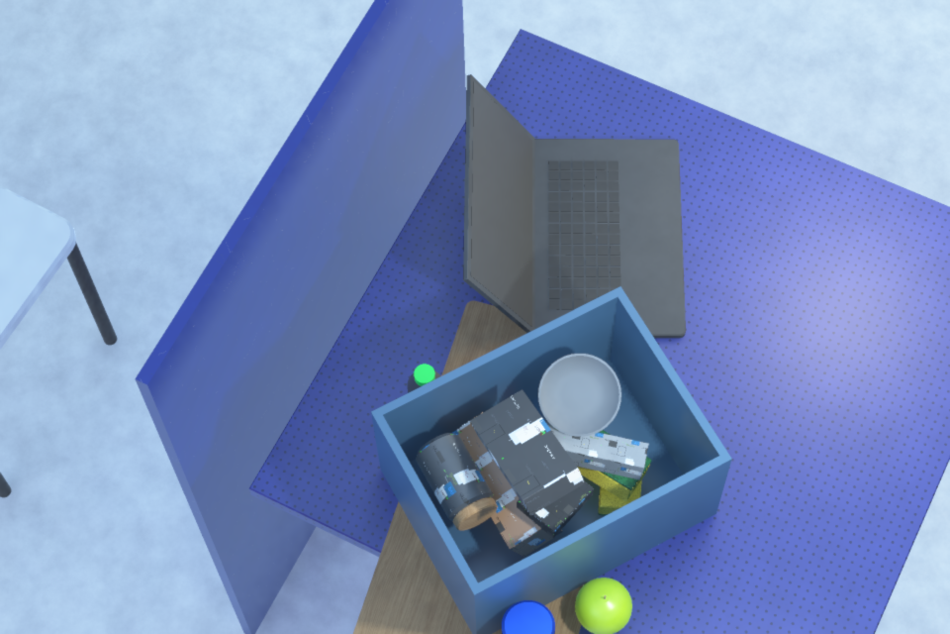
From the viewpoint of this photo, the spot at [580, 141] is 3.12 metres away.
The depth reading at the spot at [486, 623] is 2.72 metres.
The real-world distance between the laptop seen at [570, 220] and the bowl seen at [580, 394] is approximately 0.38 metres.
